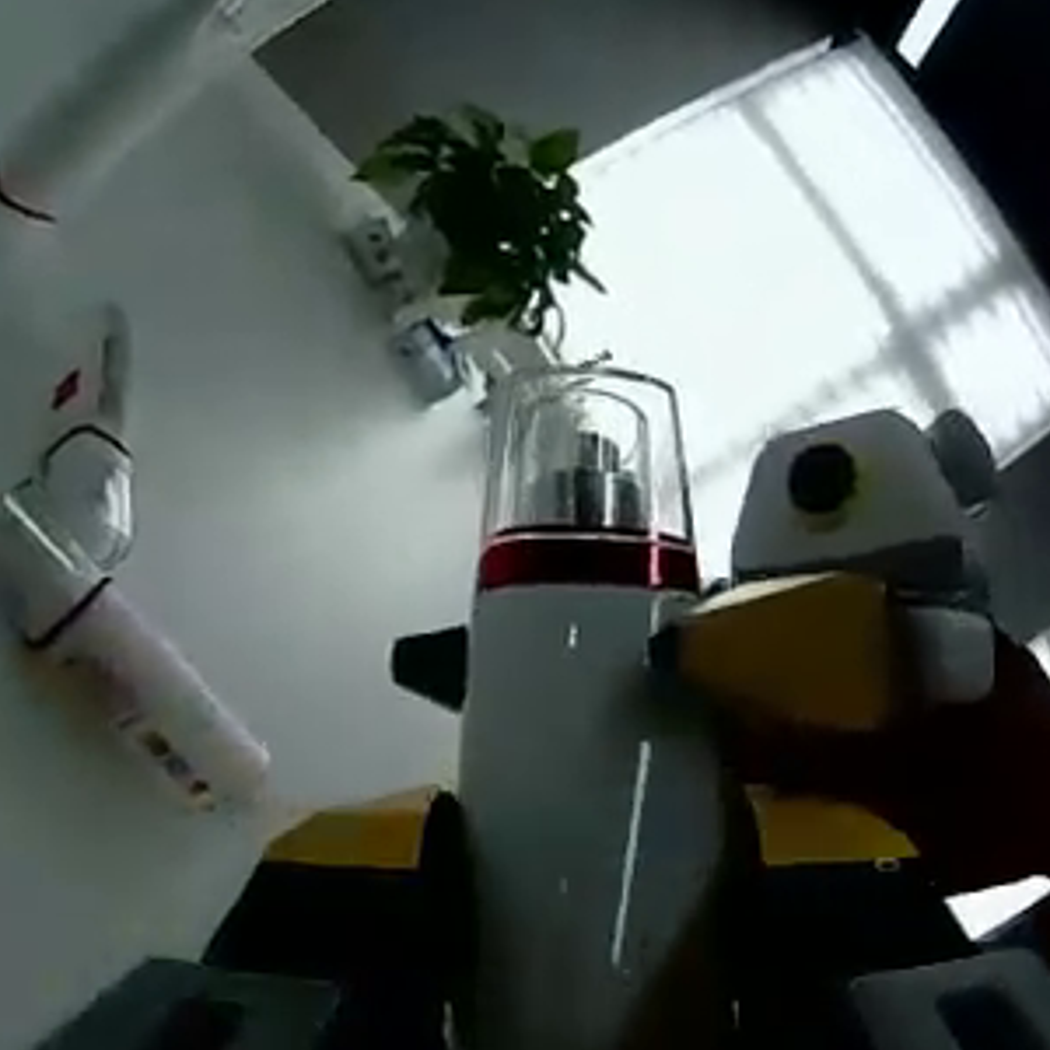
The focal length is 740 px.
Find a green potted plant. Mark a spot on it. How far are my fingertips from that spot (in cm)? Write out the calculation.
Where the fingertips would meet: pixel (560, 739), depth ≈ 12.4 cm
Green potted plant: pixel (484, 190), depth ≈ 100.7 cm
Ahead = object depth - fingertip depth = 100.7 - 12.4 = 88.3 cm
Right of the fingertips ≈ -12.6 cm
Down from the fingertips ≈ -42.8 cm
Distance = sqrt(ahead^2 + right^2 + down^2) = sqrt(88.3^2 + (-12.6)^2 + (-42.8)^2) = 98.9 cm
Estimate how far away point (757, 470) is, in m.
0.232
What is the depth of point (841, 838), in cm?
8.6
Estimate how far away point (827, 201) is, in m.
2.439
